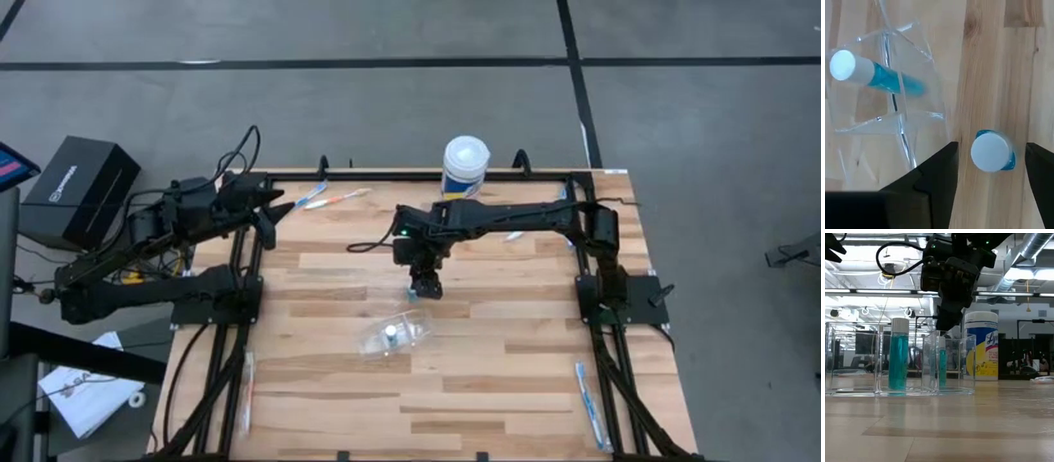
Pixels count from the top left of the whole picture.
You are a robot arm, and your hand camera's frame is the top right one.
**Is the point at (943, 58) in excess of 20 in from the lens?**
No.

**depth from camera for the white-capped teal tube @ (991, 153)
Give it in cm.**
11.1

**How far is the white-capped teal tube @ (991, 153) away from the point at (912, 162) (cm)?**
14.0

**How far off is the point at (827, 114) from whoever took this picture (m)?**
0.291

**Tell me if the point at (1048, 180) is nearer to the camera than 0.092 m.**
Yes.

